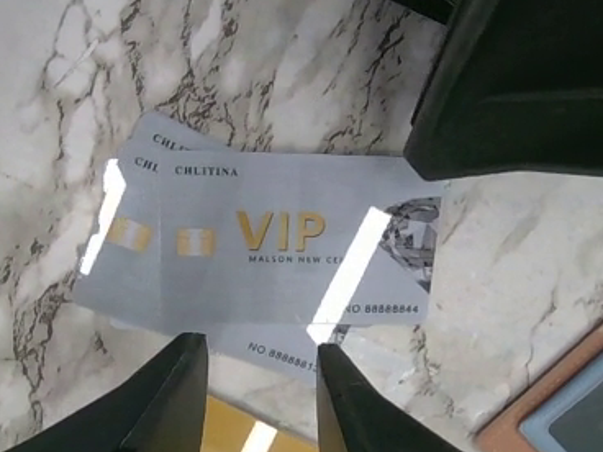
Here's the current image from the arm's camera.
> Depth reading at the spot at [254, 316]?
20.2 cm
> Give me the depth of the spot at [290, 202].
19.4 cm
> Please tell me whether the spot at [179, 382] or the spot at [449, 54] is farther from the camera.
The spot at [449, 54]
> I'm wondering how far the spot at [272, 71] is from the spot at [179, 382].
10.6 cm
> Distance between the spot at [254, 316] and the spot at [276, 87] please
7.0 cm
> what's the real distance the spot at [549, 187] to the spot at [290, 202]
8.3 cm
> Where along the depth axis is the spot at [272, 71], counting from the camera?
18.8 cm
